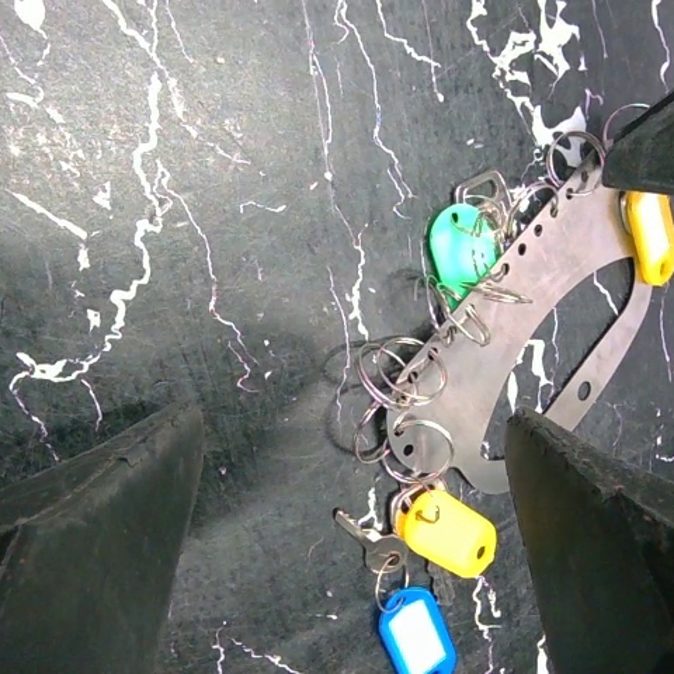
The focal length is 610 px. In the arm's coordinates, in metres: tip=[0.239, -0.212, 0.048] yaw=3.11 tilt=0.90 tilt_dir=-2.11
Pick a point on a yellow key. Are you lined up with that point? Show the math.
Yellow key: pixel (440, 527)
Where the gripper would land, going straight down: (292, 390)
Offset right in the image ~ 0.052 m
Offset up in the image ~ -0.051 m
Image right, in the arm's axes = (cos(yaw), sin(yaw)) = (cos(3.11), sin(3.11)) = (-1.000, 0.032)
Image up, in the arm's axes = (-sin(yaw), cos(yaw)) = (-0.032, -1.000)
Move = offset right * image right + offset up * image up = 0.052 * (-1.000, 0.032) + (-0.051) * (-0.032, -1.000) = (-0.050, 0.053) m
Goal = tip + move = (0.239, -0.212) + (-0.050, 0.053) = (0.189, -0.159) m
Distance to move = sqrt((-0.050)**2 + 0.053**2) = 0.073 m
Lined up (within 0.02 m)? 0.073 >= 0.02, so no
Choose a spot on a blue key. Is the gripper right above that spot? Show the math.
Blue key: pixel (414, 635)
Where the gripper would land, going straight down: (292, 390)
Offset right in the image ~ 0.044 m
Offset up in the image ~ -0.090 m
Image right, in the arm's axes = (cos(yaw), sin(yaw)) = (cos(3.11), sin(3.11)) = (-1.000, 0.032)
Image up, in the arm's axes = (-sin(yaw), cos(yaw)) = (-0.032, -1.000)
Move = offset right * image right + offset up * image up = 0.044 * (-1.000, 0.032) + (-0.090) * (-0.032, -1.000) = (-0.041, 0.091) m
Goal = tip + move = (0.239, -0.212) + (-0.041, 0.091) = (0.198, -0.121) m
Distance to move = sqrt((-0.041)**2 + 0.091**2) = 0.100 m
Lined up (within 0.02 m)? 0.100 >= 0.02, so no
